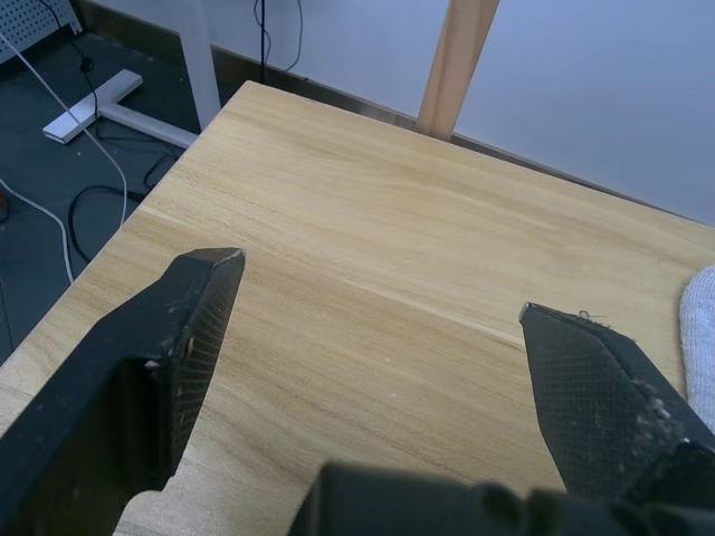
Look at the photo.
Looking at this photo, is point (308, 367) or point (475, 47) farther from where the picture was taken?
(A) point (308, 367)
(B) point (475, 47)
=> B
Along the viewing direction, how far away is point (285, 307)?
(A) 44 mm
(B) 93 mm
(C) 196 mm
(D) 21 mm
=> C
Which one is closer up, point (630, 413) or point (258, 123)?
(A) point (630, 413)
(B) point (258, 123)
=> A
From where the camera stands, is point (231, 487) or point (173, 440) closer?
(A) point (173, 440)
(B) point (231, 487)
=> A
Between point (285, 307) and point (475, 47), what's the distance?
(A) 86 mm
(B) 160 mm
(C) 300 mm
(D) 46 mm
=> B
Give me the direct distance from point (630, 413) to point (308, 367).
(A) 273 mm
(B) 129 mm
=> B
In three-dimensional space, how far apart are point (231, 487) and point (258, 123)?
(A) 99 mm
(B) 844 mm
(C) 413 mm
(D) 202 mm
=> D
